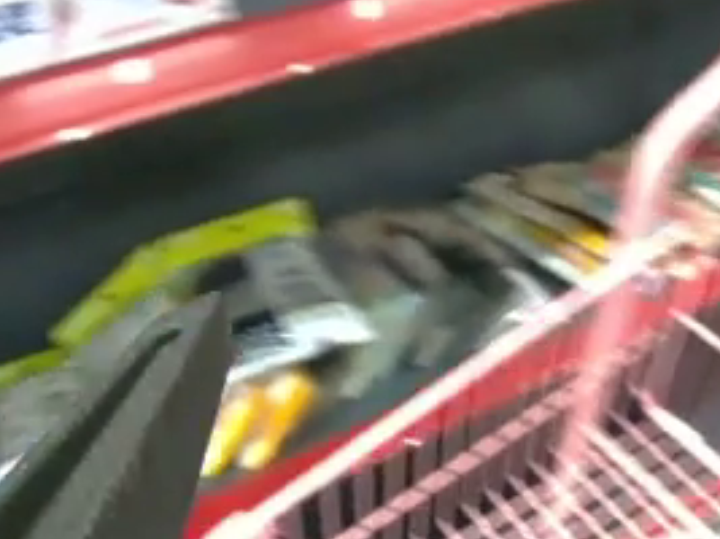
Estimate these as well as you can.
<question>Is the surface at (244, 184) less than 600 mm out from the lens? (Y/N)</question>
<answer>N</answer>
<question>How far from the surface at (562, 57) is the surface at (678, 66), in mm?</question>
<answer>around 201 mm</answer>
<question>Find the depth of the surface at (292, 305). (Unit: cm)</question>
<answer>around 90.4 cm</answer>
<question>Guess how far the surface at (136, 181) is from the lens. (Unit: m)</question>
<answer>around 1.021 m</answer>
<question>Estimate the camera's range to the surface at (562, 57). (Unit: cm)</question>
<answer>around 115.1 cm</answer>
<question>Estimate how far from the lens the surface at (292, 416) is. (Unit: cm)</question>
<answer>around 87.3 cm</answer>
